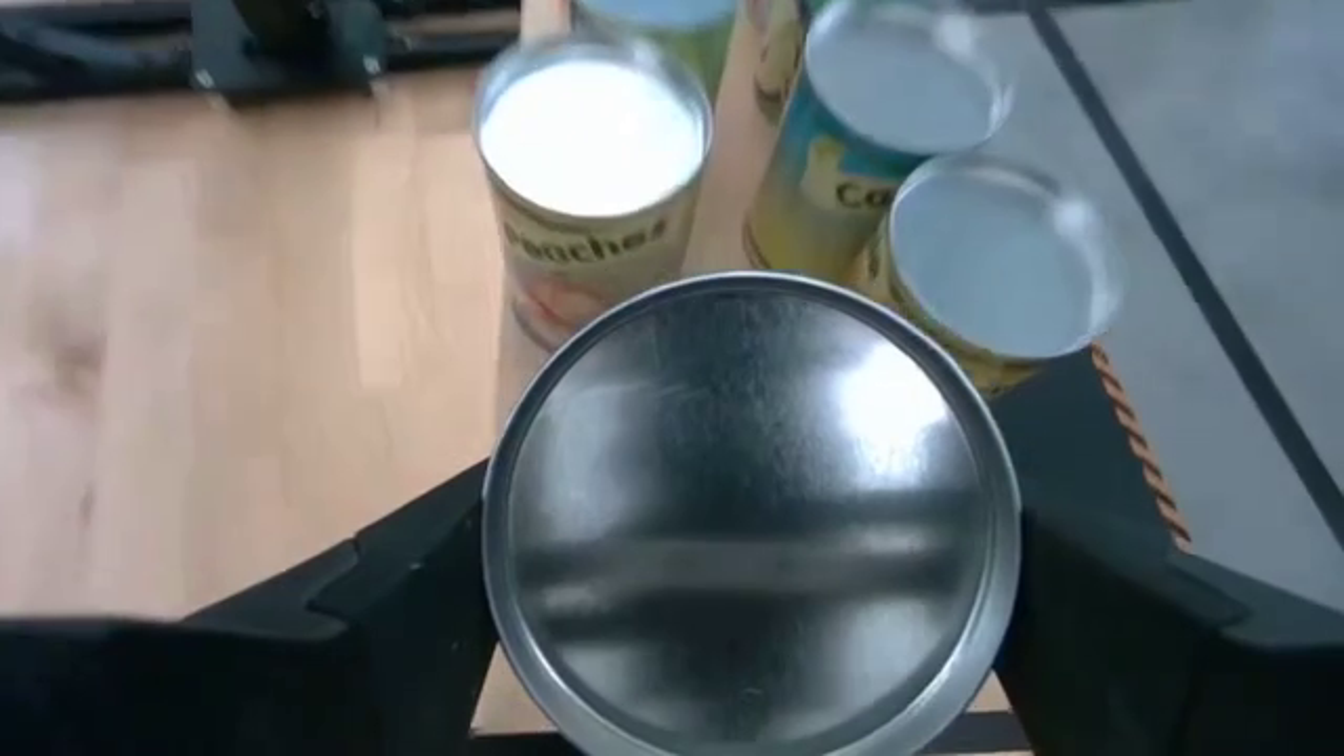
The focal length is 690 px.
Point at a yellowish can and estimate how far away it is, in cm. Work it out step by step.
Location: (988, 261)
Opposite edges: (901, 187), (1089, 343)
Size in the image = √((1089 − 901)² + (343 − 187)²) = 244 px
Actual size ≈ 6.6 cm
Depth = focal length × actual size / size in the image = 690 × 6.6 / 244 = 18.7 cm
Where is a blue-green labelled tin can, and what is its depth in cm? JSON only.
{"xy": [679, 34], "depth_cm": 24.4}
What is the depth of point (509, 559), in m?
0.08
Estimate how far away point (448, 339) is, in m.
0.42
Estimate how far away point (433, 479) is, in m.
0.39
